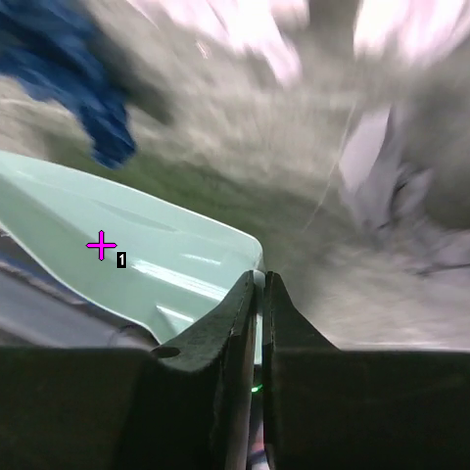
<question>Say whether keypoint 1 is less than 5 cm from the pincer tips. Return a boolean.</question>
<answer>false</answer>
